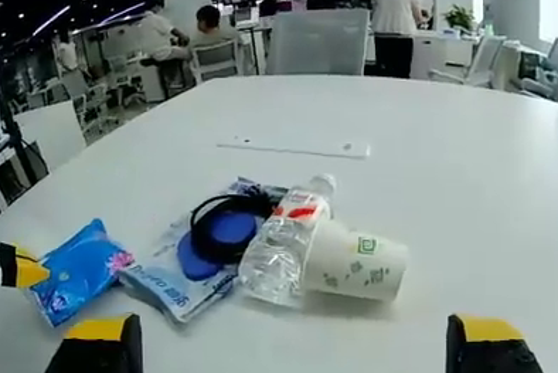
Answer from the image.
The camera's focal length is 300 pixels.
> Nudge the blue packet near column 84, row 265 a little rightward in the picture: are the paper cup and the blue packet near column 84, row 265 then closer together or further apart?
closer together
> If crop_x is updated from the paper cup's center x to the blue packet near column 84, row 265's center x, does the crop move toward the left or right?
left
